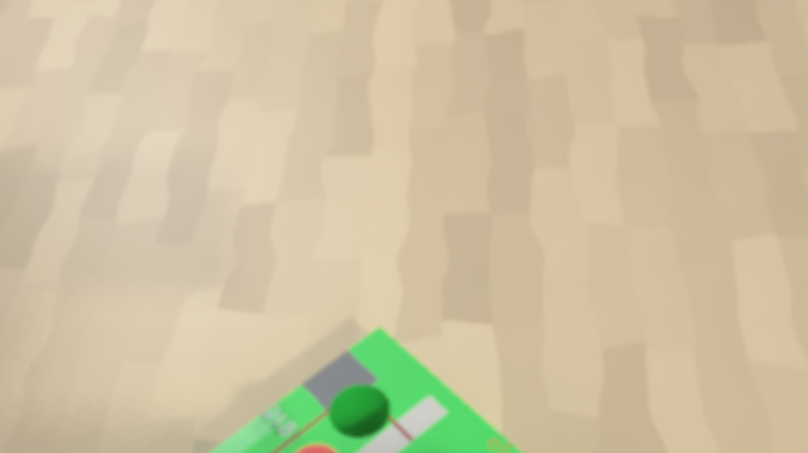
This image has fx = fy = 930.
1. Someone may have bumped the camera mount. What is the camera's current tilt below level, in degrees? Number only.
47
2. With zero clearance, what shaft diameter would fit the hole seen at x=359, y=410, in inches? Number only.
0.5
